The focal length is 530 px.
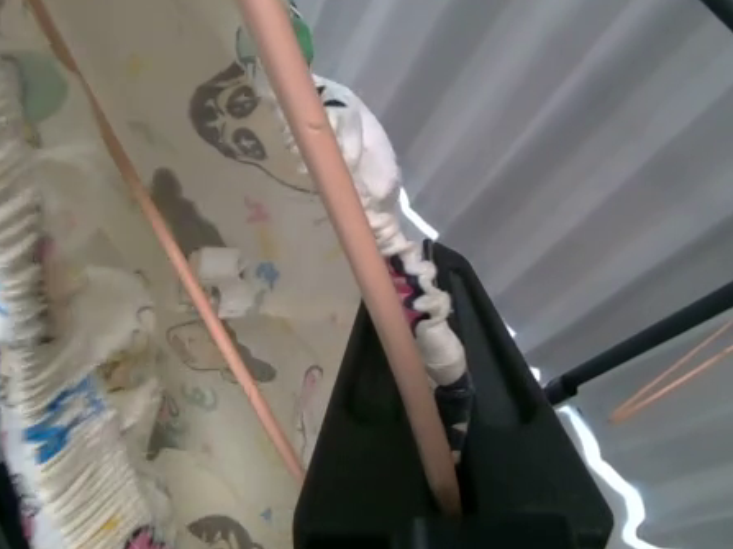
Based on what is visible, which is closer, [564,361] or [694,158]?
[694,158]

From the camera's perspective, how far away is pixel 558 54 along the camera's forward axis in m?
1.265

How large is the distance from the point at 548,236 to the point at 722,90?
0.530 m

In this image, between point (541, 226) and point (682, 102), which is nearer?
point (682, 102)

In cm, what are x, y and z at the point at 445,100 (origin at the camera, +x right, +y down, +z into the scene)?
(23.2, -51.2, 155.7)

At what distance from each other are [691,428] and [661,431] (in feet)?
0.263

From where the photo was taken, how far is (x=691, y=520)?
1405mm

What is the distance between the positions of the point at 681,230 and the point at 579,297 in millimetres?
324

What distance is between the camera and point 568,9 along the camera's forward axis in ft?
3.974

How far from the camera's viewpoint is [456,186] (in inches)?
64.04

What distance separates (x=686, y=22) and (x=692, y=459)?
105.2 cm

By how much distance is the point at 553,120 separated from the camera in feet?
4.359

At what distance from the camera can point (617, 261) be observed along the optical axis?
4.331ft

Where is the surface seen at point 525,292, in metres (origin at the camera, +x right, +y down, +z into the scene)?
(0.471, 0.052, 1.567)

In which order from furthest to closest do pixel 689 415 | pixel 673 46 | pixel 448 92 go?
1. pixel 448 92
2. pixel 689 415
3. pixel 673 46

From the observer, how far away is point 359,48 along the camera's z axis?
1.721 metres

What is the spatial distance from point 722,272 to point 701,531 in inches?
29.58

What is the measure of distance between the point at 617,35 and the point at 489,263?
0.705 meters

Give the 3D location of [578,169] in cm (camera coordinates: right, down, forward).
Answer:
(53.2, -26.4, 132.5)

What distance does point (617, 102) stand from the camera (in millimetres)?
1203

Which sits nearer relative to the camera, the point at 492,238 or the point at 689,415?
the point at 689,415

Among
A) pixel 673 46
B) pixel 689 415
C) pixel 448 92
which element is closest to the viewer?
pixel 673 46

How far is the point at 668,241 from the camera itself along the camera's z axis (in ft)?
3.969
